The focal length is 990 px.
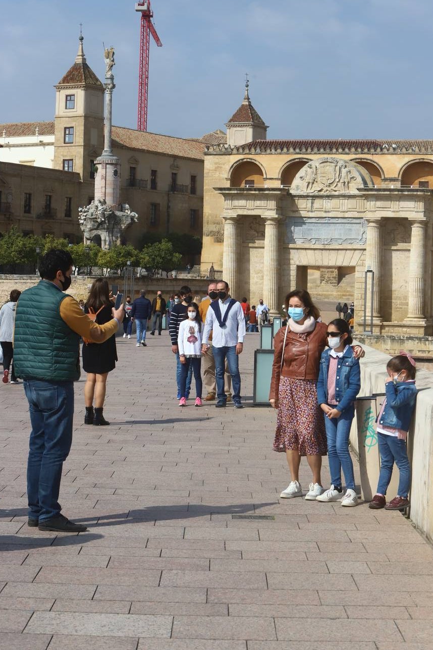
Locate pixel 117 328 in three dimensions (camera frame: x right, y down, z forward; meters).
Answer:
(-0.72, 0.02, 7.21)

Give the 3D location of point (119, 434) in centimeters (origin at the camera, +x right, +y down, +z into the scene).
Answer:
(-108, 122, 1107)

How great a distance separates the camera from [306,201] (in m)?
38.5

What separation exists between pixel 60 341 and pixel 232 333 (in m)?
7.36

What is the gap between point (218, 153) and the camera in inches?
2819

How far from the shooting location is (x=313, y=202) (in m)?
38.4

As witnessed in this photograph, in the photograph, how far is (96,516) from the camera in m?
6.98

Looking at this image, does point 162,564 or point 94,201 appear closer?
point 162,564

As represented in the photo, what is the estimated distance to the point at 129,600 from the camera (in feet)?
16.5

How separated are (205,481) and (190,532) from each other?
1815mm

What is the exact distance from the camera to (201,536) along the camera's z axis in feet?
21.1

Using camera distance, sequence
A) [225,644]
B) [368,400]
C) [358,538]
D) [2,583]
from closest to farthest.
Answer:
[225,644], [2,583], [358,538], [368,400]

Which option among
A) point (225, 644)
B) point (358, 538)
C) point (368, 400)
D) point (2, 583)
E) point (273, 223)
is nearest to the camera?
point (225, 644)

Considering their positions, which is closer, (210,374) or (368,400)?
(368,400)

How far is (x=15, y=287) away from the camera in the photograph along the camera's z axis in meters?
47.6

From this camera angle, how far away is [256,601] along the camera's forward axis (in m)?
5.05

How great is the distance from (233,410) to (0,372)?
261 inches

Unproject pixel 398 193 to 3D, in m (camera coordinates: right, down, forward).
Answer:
(6.87, -4.97, 37.53)

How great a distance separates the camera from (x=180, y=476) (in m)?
8.56

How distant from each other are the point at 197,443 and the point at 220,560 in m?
4.64

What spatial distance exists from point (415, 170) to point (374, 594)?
66.6 m

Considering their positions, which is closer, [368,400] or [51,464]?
[51,464]

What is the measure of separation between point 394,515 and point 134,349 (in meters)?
19.7
